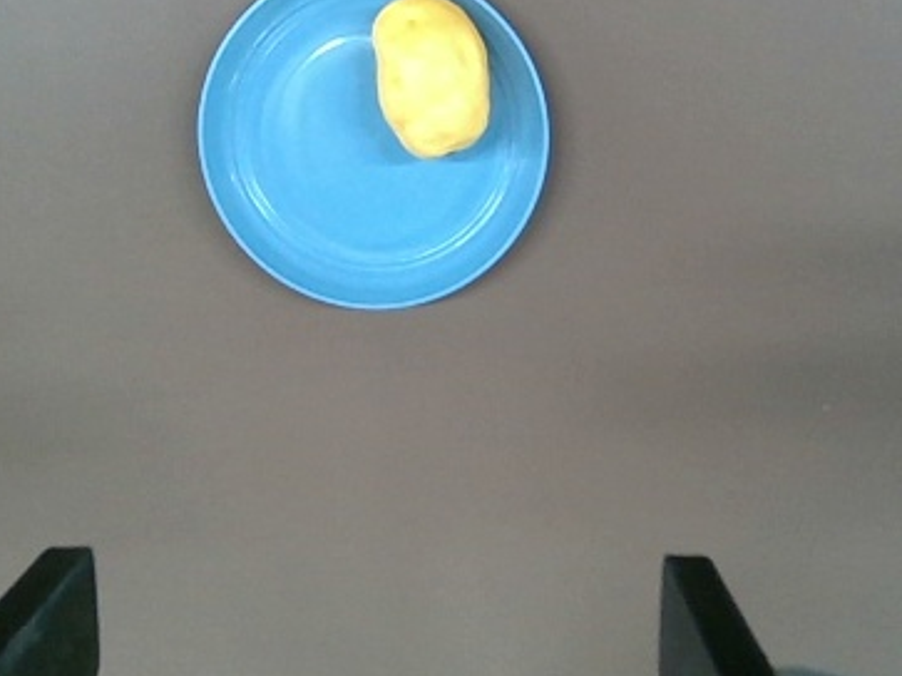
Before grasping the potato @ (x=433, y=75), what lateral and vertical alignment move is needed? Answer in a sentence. The end effector points straight at the potato @ (x=433, y=75) after shifting 5 mm to the right and 96 mm up.
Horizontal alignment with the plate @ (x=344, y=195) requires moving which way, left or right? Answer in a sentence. Relative to the end effector, the plate @ (x=344, y=195) falls on the left.
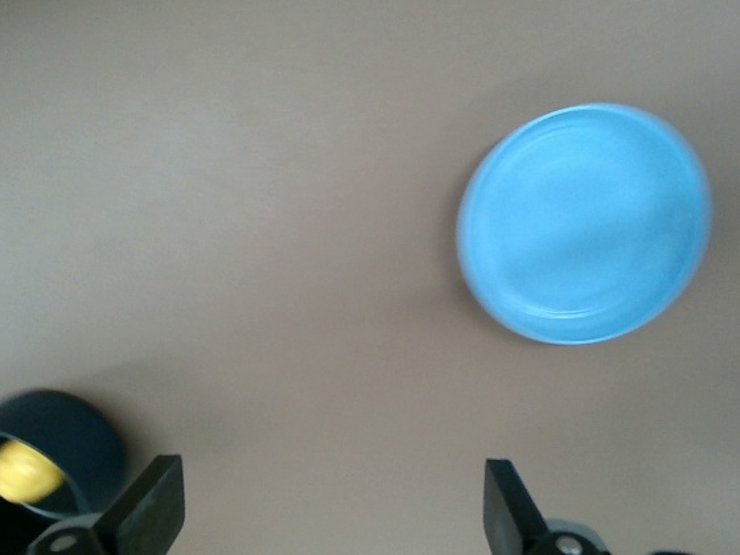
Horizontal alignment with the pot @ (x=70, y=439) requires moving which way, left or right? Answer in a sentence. Relative to the end effector, the pot @ (x=70, y=439) falls on the left.
